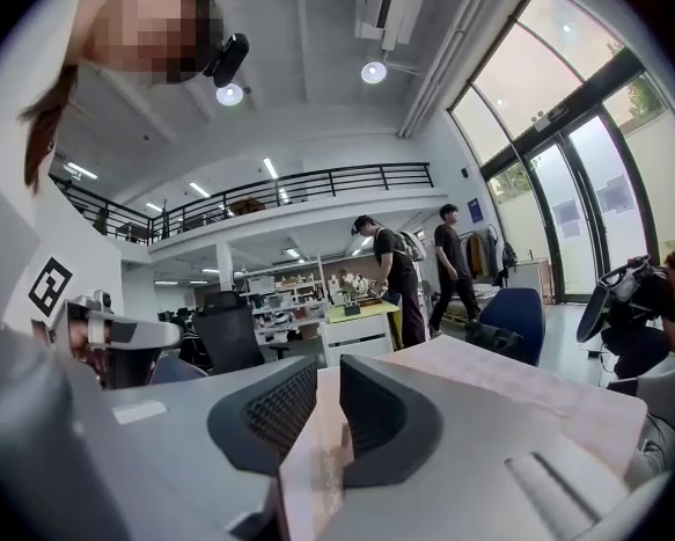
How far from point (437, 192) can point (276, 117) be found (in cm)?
462.2

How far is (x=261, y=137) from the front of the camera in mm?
3753

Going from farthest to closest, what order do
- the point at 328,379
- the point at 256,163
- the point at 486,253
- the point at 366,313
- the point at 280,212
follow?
1. the point at 256,163
2. the point at 280,212
3. the point at 486,253
4. the point at 366,313
5. the point at 328,379

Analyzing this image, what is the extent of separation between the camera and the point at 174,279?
5.075m

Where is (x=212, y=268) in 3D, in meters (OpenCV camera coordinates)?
(-4.399, -0.086, 5.358)

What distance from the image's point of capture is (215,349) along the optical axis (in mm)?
1064

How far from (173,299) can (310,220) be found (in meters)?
6.282

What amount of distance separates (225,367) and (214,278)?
20.141 ft

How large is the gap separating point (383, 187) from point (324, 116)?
260.5cm

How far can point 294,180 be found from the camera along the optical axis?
3.843 m

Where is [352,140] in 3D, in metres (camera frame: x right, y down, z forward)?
(0.417, -3.446, 4.027)

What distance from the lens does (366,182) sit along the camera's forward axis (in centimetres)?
385.6

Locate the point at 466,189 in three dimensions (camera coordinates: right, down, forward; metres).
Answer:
(2.719, -1.708, 3.041)

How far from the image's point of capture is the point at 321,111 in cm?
378.9

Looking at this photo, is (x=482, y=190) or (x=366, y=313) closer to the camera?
(x=366, y=313)

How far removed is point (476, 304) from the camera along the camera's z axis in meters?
2.098

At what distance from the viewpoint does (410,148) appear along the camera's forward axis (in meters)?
4.054

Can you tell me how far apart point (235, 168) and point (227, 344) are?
5.549 meters

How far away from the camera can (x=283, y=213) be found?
11.044 ft

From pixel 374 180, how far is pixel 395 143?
1.542 meters

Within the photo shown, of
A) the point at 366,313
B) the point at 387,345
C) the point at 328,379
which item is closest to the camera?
the point at 328,379

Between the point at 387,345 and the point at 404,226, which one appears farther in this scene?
the point at 404,226

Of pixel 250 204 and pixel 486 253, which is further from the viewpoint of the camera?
pixel 250 204
